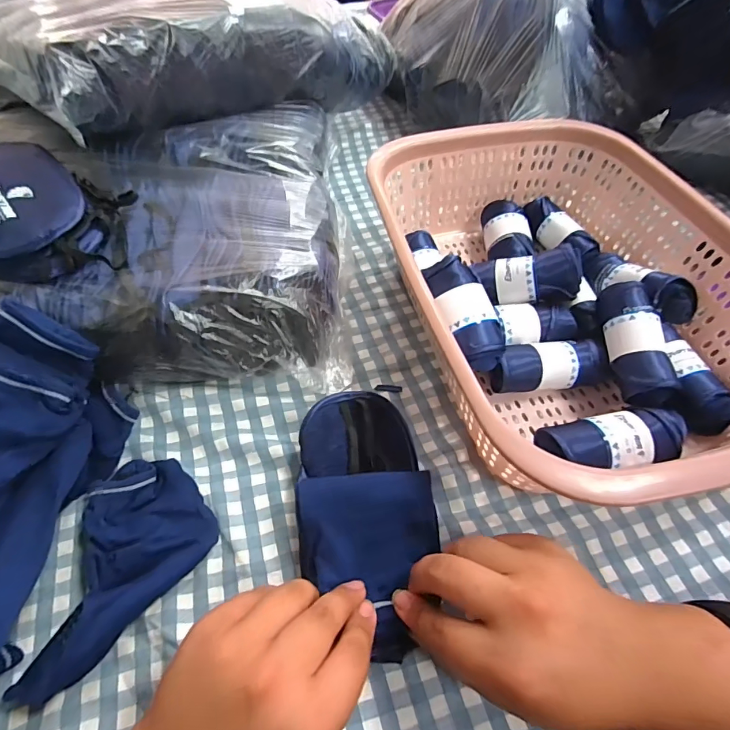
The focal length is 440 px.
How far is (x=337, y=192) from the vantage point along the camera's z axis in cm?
56.2

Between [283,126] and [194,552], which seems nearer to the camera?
[194,552]

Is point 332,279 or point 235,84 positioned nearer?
point 332,279

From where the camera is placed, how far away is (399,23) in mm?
622

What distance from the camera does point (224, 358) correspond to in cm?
34.7

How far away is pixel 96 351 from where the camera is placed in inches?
12.71

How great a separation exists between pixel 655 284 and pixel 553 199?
18.7cm

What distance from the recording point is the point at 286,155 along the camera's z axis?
17.45 inches

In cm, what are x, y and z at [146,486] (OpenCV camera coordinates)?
(-16.0, 9.0, 32.1)

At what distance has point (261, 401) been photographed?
367 mm

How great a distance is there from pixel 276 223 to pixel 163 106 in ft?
0.57

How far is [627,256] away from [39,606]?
571 millimetres

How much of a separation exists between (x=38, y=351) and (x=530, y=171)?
0.49 metres

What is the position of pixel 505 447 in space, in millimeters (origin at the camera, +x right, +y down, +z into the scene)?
(76, 45, 237)

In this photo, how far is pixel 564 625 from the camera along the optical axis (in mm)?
203

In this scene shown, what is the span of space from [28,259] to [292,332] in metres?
0.20

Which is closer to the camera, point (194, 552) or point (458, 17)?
point (194, 552)

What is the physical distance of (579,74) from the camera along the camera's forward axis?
505mm

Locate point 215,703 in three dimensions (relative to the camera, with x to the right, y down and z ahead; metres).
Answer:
(-0.064, 0.145, 0.187)

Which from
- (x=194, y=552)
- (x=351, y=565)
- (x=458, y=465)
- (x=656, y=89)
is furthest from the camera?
(x=656, y=89)

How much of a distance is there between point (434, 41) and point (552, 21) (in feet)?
0.51

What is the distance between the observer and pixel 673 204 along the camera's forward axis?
392mm

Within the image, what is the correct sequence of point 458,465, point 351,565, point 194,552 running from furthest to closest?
point 458,465 > point 194,552 > point 351,565
